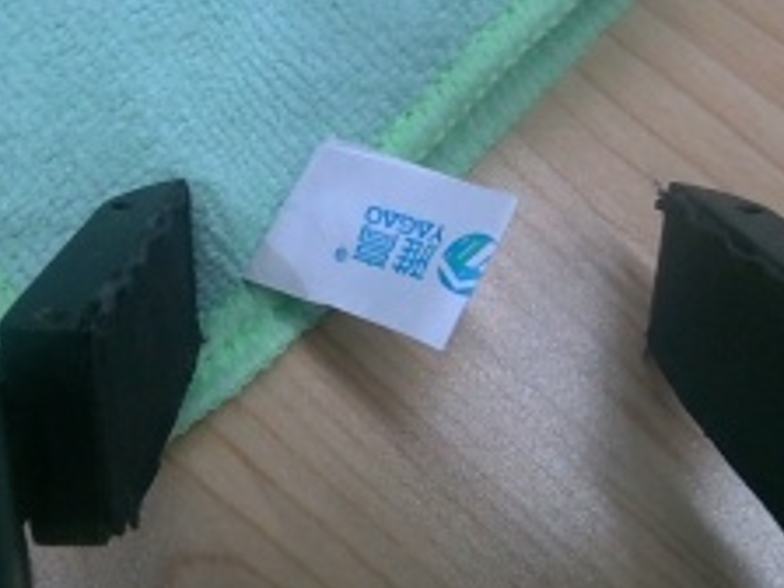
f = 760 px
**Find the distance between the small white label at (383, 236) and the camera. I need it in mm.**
about 98 millimetres

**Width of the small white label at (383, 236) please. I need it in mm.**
about 25 millimetres

